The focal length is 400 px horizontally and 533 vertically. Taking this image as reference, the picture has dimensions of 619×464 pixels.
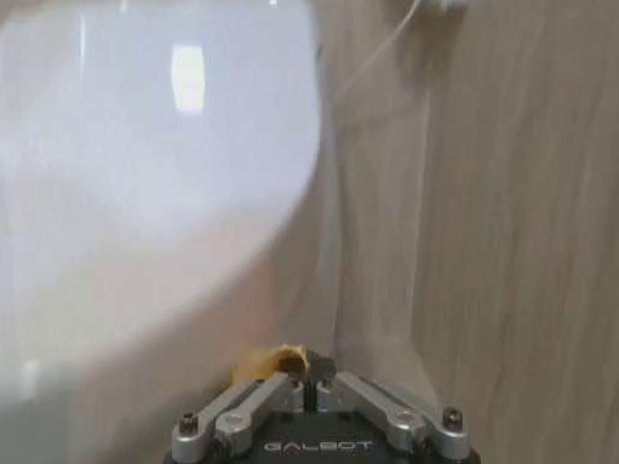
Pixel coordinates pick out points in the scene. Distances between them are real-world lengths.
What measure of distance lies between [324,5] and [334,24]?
0.035 metres

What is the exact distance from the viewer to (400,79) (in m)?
0.819

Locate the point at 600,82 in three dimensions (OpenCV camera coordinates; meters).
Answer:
(0.340, -0.131, 0.480)

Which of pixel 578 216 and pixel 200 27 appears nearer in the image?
pixel 200 27

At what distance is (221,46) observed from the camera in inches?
16.17

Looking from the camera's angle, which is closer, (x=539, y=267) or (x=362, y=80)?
(x=539, y=267)

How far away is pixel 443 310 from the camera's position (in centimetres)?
81.5

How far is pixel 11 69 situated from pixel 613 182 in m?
0.667

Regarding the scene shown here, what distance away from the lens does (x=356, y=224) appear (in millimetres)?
891

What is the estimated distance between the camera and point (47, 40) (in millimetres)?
416

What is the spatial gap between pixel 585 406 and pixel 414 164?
468mm

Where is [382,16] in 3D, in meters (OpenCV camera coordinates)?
(0.140, -0.314, 0.784)

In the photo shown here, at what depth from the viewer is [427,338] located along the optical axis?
868 mm

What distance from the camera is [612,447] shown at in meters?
0.467

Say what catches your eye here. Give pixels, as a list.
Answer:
- yellow strap [268,361]
- lid [107,159]

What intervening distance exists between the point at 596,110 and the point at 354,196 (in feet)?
1.525

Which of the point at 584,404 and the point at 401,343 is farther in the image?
the point at 401,343

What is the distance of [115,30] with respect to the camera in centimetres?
42.1
